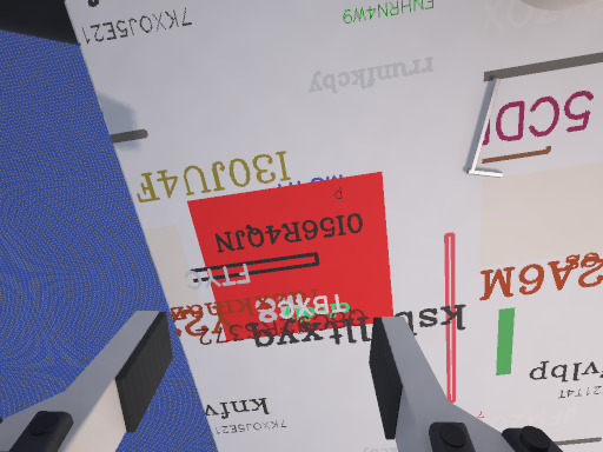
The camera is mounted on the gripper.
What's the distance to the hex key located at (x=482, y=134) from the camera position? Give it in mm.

Around 191 millimetres.

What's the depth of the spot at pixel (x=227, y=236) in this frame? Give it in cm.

Around 21.7 centimetres.

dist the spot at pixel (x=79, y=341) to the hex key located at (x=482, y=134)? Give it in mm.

Around 1468 millimetres.

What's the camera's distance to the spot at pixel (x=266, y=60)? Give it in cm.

Around 18.2 centimetres.

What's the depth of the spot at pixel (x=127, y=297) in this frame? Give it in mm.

Around 1197 millimetres.

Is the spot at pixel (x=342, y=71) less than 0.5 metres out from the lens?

Yep.

